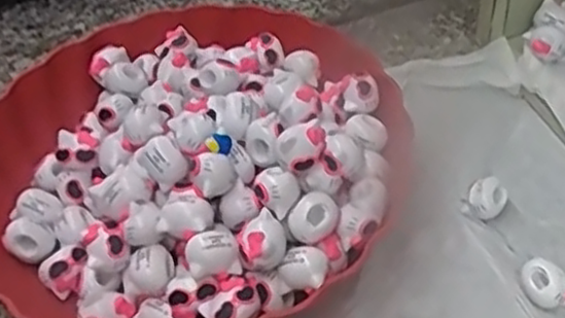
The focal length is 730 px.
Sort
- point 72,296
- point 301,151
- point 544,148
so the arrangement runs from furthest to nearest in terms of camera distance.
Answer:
1. point 544,148
2. point 72,296
3. point 301,151

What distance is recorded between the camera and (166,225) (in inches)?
14.30

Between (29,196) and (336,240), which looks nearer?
(336,240)

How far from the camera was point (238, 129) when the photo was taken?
0.385 metres

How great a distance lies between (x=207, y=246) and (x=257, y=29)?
182mm

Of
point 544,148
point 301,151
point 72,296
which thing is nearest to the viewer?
point 301,151

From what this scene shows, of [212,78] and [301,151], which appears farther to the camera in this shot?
[212,78]

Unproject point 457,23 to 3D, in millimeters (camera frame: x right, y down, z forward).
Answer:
(131, -102, 536)

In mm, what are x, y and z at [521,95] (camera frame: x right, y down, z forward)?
(158, -42, 471)

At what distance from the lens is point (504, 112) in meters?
0.465

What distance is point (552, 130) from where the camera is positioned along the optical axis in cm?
44.9

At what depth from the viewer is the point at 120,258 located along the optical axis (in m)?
0.377

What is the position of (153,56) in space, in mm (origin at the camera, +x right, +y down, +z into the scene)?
(-85, -69, 494)

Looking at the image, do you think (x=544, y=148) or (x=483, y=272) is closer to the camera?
(x=483, y=272)

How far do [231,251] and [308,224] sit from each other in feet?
0.127

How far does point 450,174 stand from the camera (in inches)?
16.68

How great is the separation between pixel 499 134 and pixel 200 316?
0.221 metres

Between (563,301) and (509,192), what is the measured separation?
0.250ft

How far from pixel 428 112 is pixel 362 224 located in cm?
13.2

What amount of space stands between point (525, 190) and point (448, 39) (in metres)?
0.150

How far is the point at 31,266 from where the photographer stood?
41.3 cm

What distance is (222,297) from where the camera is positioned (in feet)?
1.147

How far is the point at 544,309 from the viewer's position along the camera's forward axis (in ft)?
1.202
